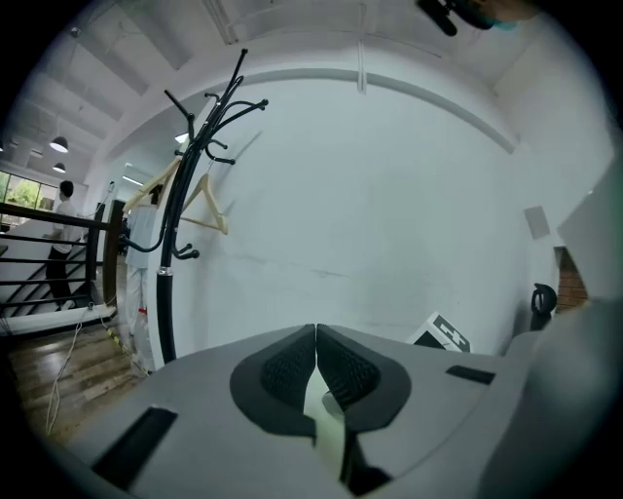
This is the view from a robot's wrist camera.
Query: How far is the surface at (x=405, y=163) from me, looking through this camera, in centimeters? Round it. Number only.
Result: 50
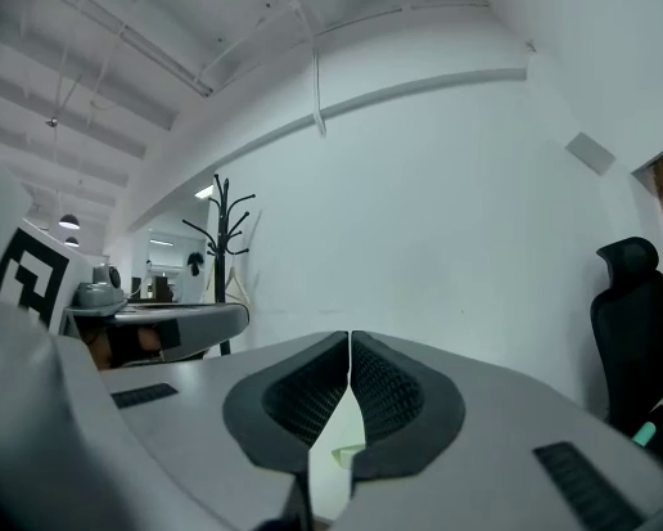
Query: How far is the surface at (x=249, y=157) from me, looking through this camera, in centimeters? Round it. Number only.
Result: 125
